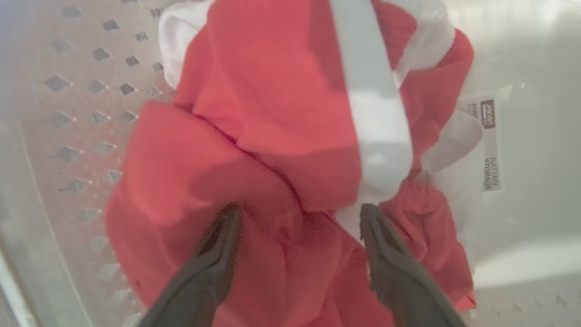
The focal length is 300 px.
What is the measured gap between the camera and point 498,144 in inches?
7.21

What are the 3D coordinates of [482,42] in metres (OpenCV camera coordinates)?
(0.112, -0.071, 0.171)

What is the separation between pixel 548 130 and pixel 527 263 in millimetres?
89

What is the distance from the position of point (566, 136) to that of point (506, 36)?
0.071 meters

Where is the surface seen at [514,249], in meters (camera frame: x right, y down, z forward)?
(0.151, 0.058, 0.190)

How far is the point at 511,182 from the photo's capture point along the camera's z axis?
185 mm

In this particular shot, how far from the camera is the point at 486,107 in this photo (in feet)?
0.598

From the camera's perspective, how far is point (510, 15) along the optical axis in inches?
5.91

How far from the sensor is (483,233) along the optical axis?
19.3 centimetres

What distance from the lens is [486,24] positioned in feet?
0.525

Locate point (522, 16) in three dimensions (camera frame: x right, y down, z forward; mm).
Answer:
(120, -76, 149)

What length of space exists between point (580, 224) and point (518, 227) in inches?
1.37

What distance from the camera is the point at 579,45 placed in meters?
0.146

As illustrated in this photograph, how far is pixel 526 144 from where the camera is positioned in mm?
180

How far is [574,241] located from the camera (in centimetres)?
17.6
